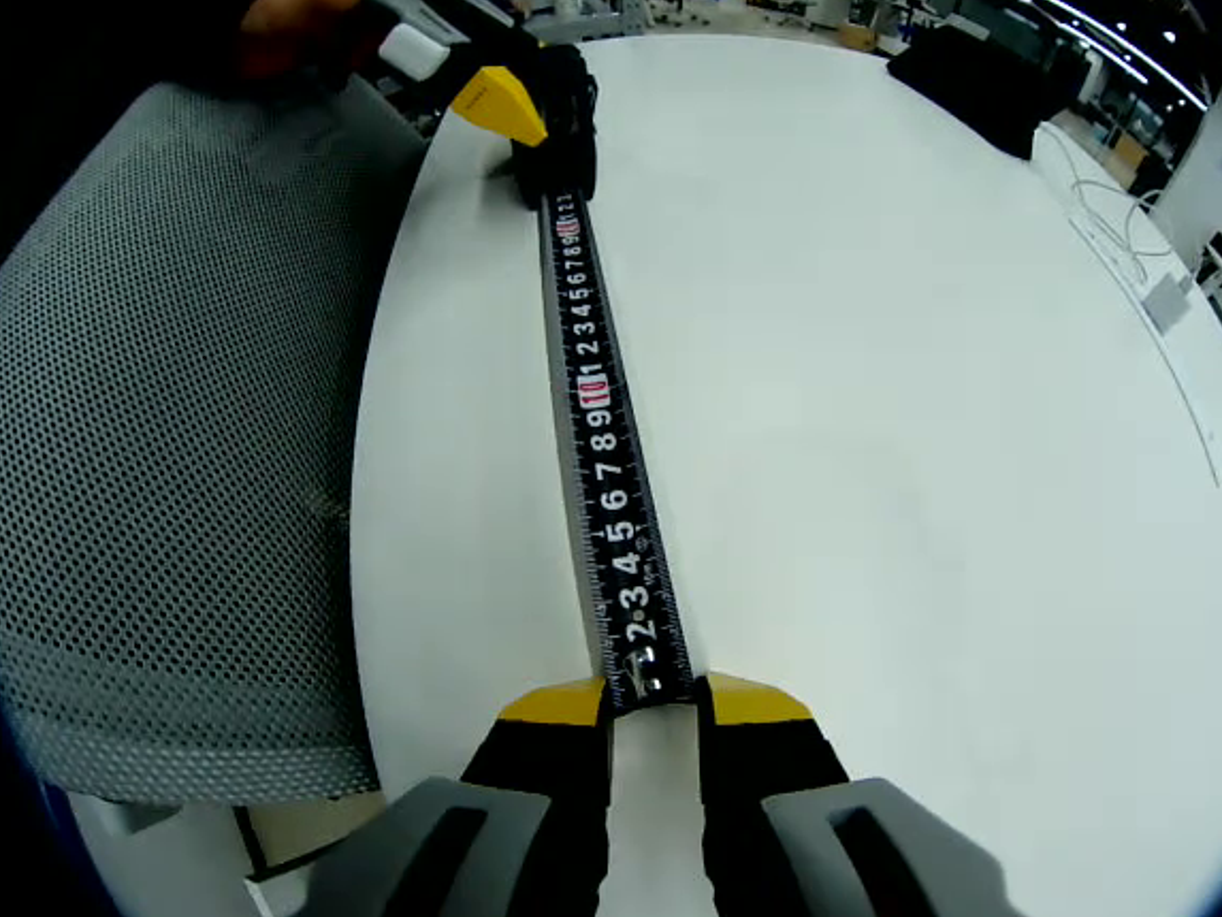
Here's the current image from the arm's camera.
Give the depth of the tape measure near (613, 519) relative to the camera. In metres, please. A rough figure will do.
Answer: approximately 0.14 metres
